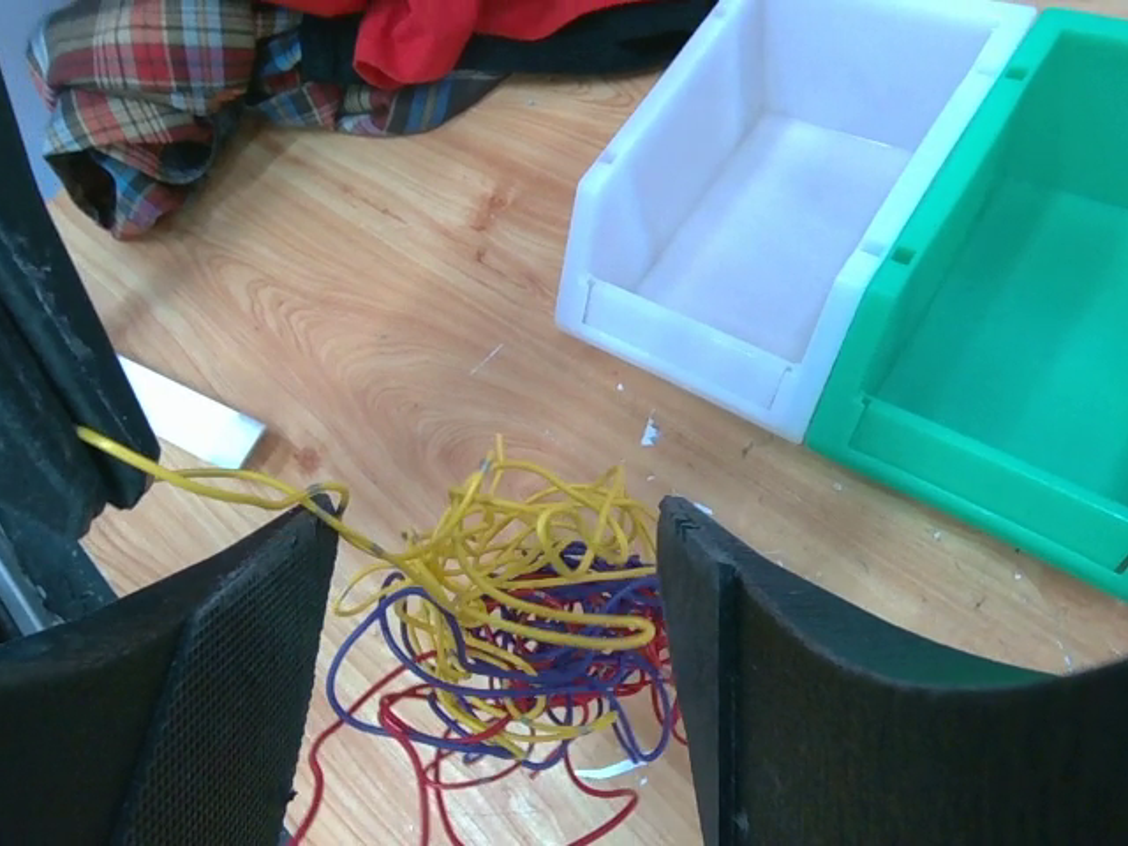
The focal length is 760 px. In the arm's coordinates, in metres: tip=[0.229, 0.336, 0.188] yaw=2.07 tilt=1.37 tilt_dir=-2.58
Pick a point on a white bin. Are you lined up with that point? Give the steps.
White bin: pixel (751, 189)
Where the gripper would land if lowered straight down: (634, 672)
Offset right in the image ≈ 0.074 m
Offset up in the image ≈ 0.228 m
Image right, in the arm's axes = (cos(yaw), sin(yaw)) = (cos(2.07), sin(2.07)) = (-0.479, 0.878)
Image up, in the arm's axes = (-sin(yaw), cos(yaw)) = (-0.878, -0.479)
Move = offset right · image right + offset up · image up = 0.074 · (-0.479, 0.878) + 0.228 · (-0.878, -0.479) = (-0.236, -0.044) m
Goal = tip + move = (0.229, 0.336) + (-0.236, -0.044) = (-0.007, 0.292) m
Length of the move = √((-0.236)² + (-0.044)²) = 0.240 m
Lined up (within 0.02 m)? 0.240 ≥ 0.02, so no
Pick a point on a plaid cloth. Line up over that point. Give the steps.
Plaid cloth: pixel (154, 69)
Where the gripper would land if lowered straight down: (634, 672)
Offset right in the image ≈ -0.240 m
Offset up in the image ≈ 0.324 m
Image right, in the arm's axes = (cos(yaw), sin(yaw)) = (cos(2.07), sin(2.07)) = (-0.479, 0.878)
Image up, in the arm's axes = (-sin(yaw), cos(yaw)) = (-0.878, -0.479)
Move = offset right · image right + offset up · image up = -0.240 · (-0.479, 0.878) + 0.324 · (-0.878, -0.479) = (-0.170, -0.366) m
Goal = tip + move = (0.229, 0.336) + (-0.170, -0.366) = (0.059, -0.030) m
Length of the move = √((-0.170)² + (-0.366)²) = 0.404 m
Lined up to begin with (within 0.02 m)? 0.404 ≥ 0.02, so no
